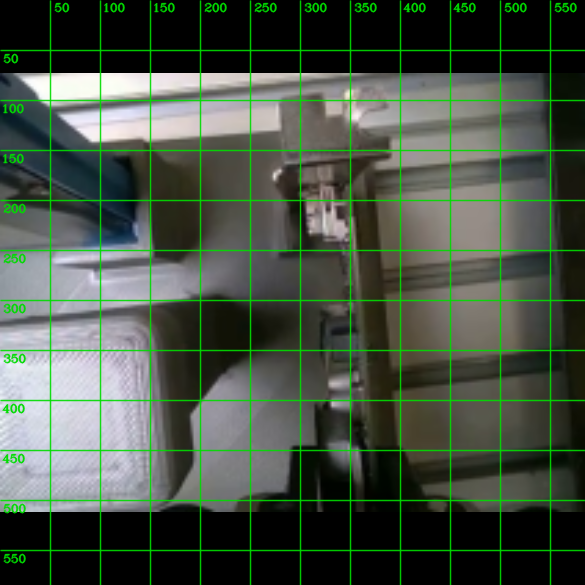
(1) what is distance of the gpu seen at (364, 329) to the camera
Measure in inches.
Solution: 5.6 inches
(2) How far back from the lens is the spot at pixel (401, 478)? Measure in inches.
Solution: 4.8 inches
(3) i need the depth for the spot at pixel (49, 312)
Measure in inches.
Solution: 8.6 inches
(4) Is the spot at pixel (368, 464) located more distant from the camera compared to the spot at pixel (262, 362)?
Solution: no
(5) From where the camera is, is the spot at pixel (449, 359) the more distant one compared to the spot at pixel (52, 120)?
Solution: yes
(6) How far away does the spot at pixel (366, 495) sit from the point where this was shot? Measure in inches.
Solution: 5.3 inches
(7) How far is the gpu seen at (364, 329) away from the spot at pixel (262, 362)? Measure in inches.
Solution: 3.3 inches
